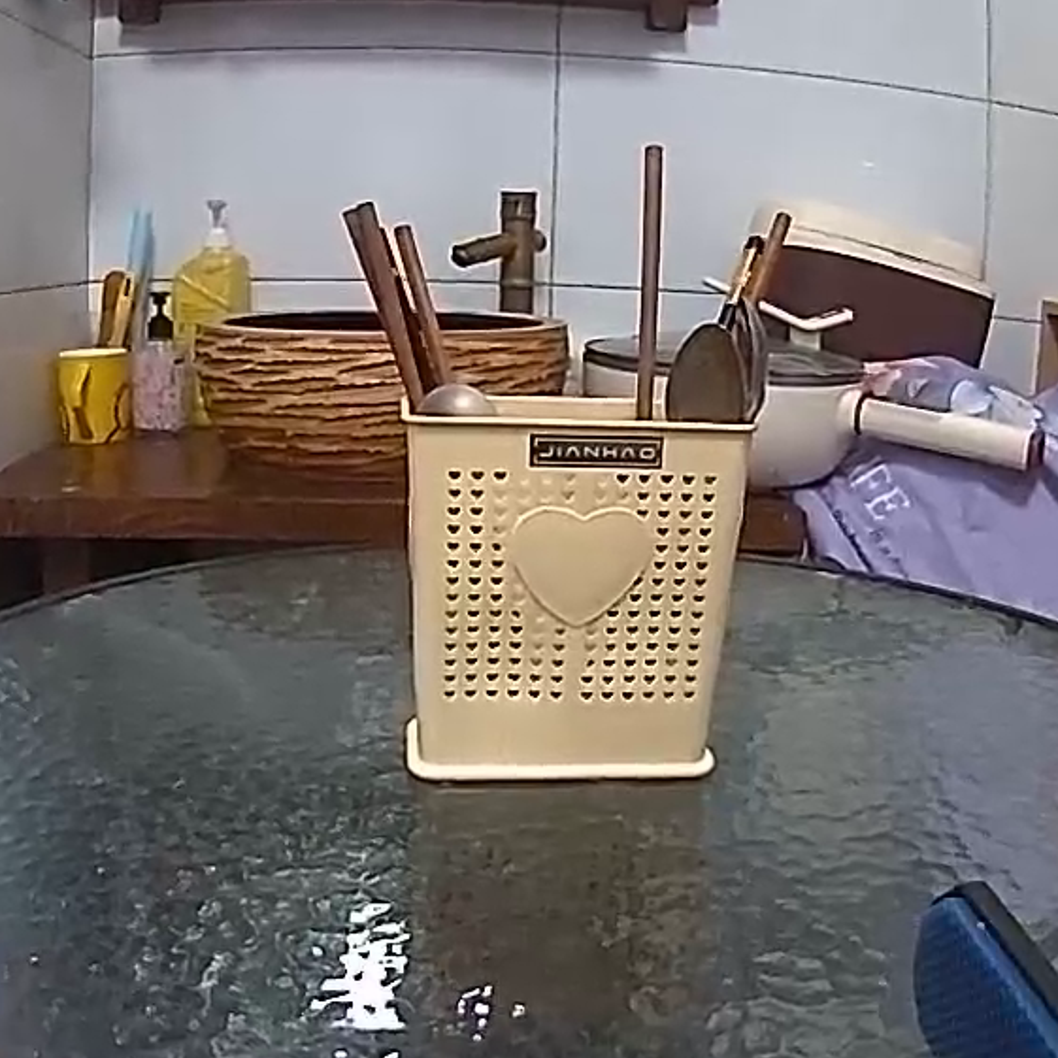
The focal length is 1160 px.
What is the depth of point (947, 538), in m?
0.99
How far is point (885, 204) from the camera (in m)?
1.41
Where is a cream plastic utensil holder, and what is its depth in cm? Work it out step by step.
Position in the image: (576, 583)
Edge pixels: (413, 589), (730, 589)
Size in pixels = 730 − 413 = 317 px
True size ≈ 13.1 cm
Distance = focal length × true size ÷ size in pixels = 1160 × 13.1 ÷ 317 = 47.9 cm
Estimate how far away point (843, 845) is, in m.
0.44
